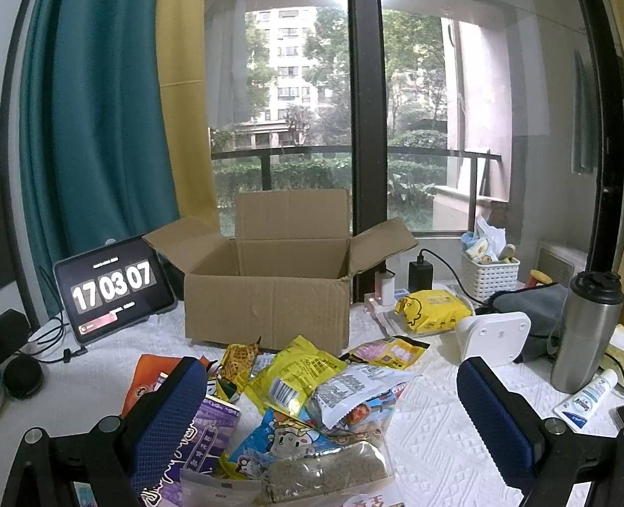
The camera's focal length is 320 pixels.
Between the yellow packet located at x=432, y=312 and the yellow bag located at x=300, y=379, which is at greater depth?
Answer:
the yellow packet
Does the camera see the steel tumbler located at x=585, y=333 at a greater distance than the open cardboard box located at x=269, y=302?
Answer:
no
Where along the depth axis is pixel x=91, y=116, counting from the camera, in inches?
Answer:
about 20.0 in
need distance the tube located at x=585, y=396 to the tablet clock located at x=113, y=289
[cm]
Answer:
about 83.6 cm
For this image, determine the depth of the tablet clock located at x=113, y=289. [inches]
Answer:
about 22.1 in
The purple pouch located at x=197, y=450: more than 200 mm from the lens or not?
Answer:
yes
